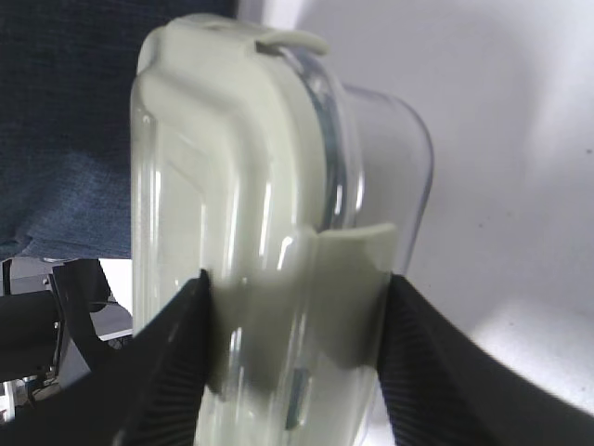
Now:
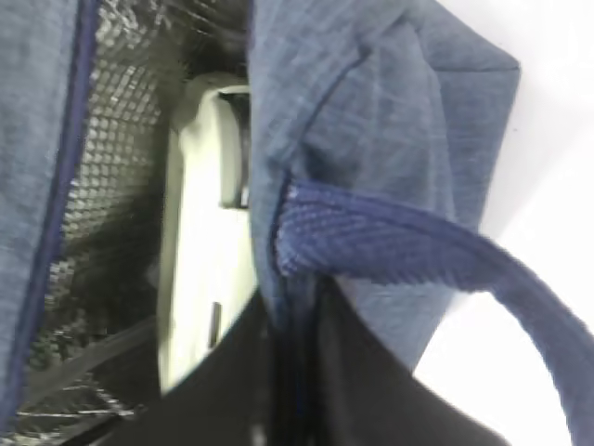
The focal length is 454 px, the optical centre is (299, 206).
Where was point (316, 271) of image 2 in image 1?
moved
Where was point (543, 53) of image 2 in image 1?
out of view
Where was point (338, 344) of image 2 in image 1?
on the gripper
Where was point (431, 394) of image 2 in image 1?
on the gripper
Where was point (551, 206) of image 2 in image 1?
out of view
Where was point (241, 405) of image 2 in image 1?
on the gripper
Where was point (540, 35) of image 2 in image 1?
out of view
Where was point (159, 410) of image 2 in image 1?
on the gripper
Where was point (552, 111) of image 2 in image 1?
out of view
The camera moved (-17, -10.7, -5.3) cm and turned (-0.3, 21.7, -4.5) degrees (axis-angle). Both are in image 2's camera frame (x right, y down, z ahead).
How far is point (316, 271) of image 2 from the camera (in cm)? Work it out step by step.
In image 1: it moved, so can't triangulate
Depth by eye ≈ 10.7 cm
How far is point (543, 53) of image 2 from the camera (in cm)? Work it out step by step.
In image 1: out of view, so can't triangulate
Depth by eye ≈ 21.8 cm
